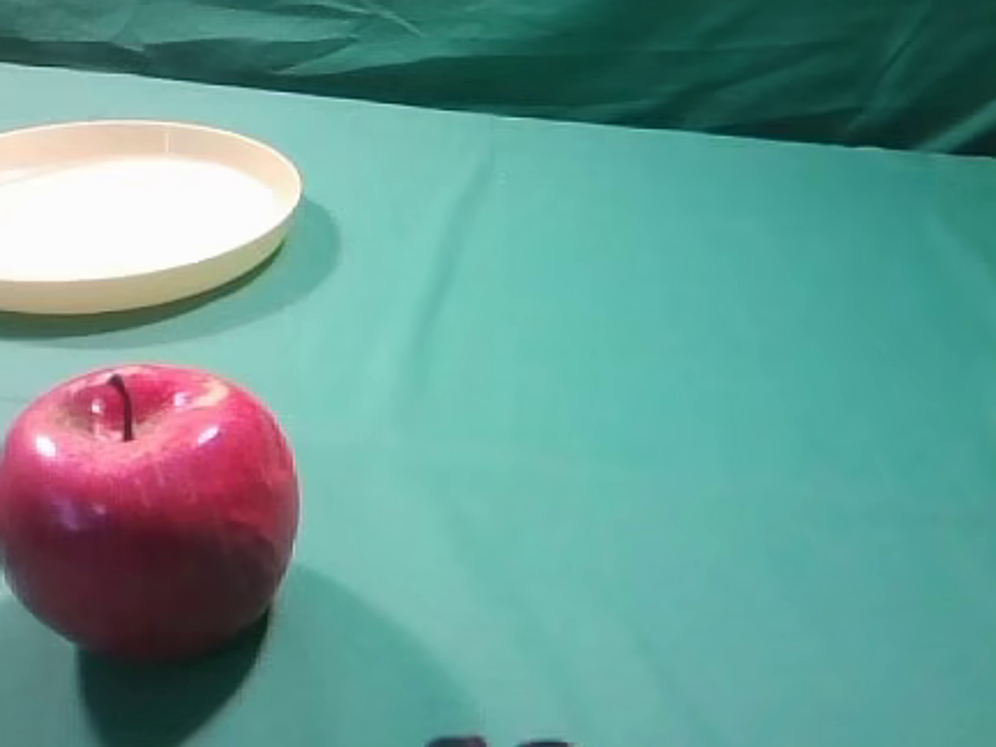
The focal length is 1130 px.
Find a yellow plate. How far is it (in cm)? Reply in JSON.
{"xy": [91, 215], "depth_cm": 54.0}
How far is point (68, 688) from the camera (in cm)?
30.9
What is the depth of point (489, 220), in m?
0.555
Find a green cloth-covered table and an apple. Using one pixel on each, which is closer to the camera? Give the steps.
Green cloth-covered table: pixel (794, 499), depth ≈ 38.5 cm
Apple: pixel (144, 510), depth ≈ 27.3 cm
Depths: 27.3 < 38.5
Answer: apple
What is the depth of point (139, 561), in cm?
27.5
